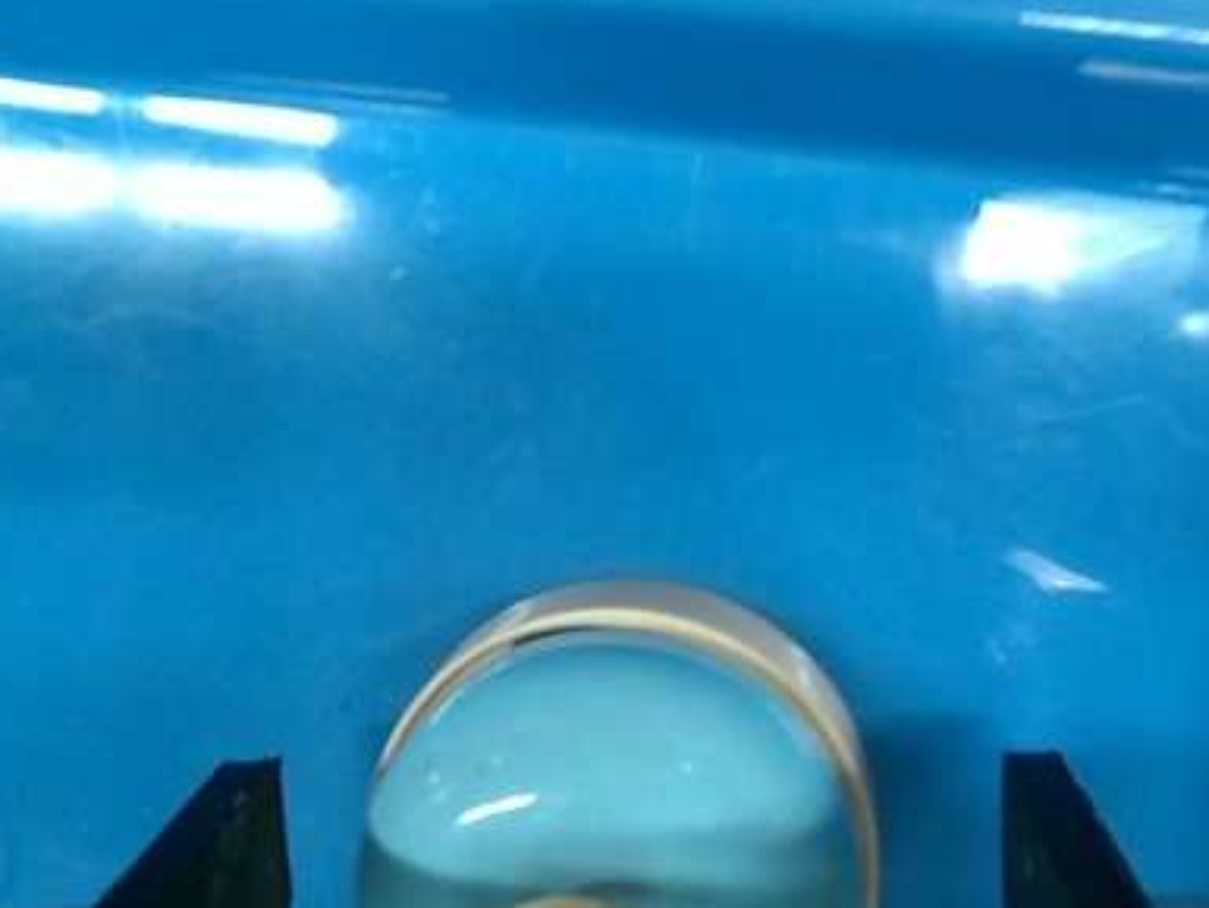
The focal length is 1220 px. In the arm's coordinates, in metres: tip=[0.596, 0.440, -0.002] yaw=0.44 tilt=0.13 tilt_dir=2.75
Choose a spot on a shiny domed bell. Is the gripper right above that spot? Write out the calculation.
Shiny domed bell: at (617, 818)
Where the gripper would land: (643, 777)
Error right in the image ~ 0.003 m
Error up in the image ~ 0.009 m, ignoring height (the point only appears below the landing spot because of the viewpoint)
Image right, in the arm's axes = (cos(yaw), sin(yaw)) = (cos(0.44), sin(0.44)) = (0.905, 0.426)
Image up, in the arm's axes = (-sin(yaw), cos(yaw)) = (-0.426, 0.905)
Move = error right * image right + error up * image up = 0.003 * (0.905, 0.426) + 0.009 * (-0.426, 0.905) = (-0.001, 0.009) m
New position = tip + move = (0.596, 0.440) + (-0.001, 0.009) = (0.595, 0.449) m
Distance to move = sqrt((-0.001)**2 + 0.009**2) = 0.009 m
Lined up (within 0.02 m)? 0.009 < 0.02, so yes
